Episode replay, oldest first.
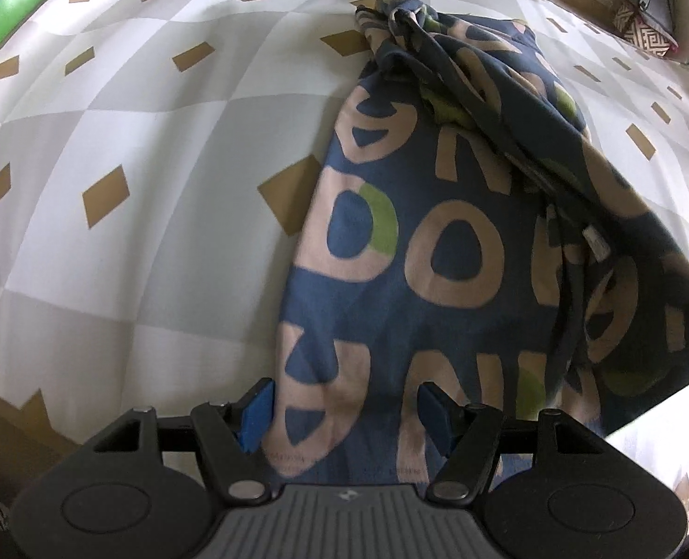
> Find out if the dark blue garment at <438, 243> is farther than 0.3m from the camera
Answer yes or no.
no
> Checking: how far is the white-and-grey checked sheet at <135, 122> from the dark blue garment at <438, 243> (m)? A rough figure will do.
0.28m
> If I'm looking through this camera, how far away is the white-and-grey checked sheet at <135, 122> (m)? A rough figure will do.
0.25m
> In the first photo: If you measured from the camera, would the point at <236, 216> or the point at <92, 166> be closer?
the point at <236, 216>
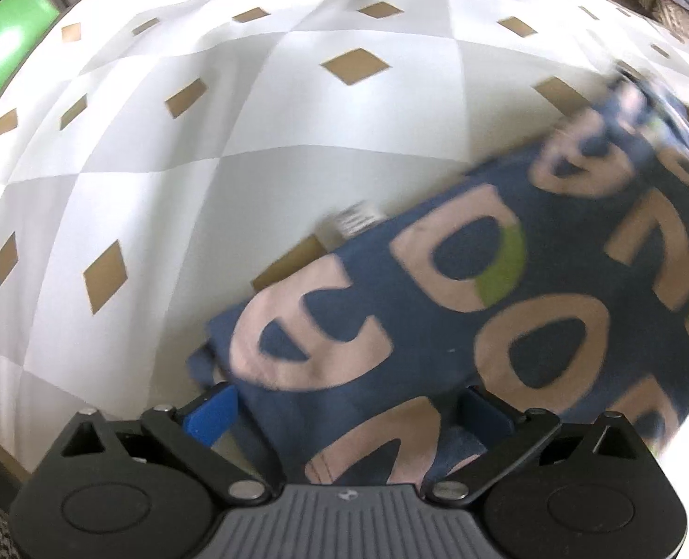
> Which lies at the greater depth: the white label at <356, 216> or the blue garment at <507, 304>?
the white label
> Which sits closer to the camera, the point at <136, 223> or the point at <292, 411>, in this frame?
the point at <292, 411>
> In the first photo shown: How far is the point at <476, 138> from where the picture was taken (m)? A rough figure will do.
0.23m
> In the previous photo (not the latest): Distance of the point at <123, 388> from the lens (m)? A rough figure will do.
0.17m
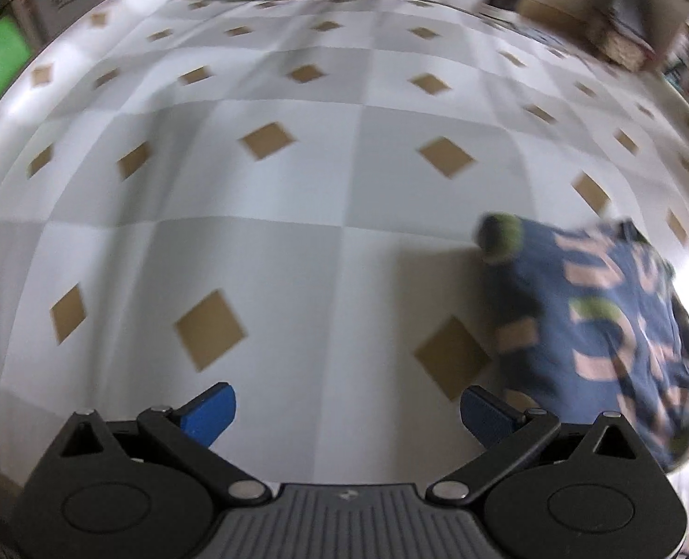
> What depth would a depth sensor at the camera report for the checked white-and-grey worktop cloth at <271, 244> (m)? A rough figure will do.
0.26m
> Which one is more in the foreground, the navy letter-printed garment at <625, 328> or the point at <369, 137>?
the navy letter-printed garment at <625, 328>
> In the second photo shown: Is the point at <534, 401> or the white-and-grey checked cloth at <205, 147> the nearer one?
the point at <534, 401>
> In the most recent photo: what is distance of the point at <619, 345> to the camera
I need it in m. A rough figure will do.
0.19m
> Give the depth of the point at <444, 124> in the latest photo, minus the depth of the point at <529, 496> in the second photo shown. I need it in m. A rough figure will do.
0.28m
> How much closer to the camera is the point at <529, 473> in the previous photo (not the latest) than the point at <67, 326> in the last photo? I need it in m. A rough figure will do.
0.18m
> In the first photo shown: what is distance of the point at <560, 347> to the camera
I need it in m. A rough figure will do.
0.17m
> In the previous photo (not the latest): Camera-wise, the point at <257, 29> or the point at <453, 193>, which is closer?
the point at <453, 193>
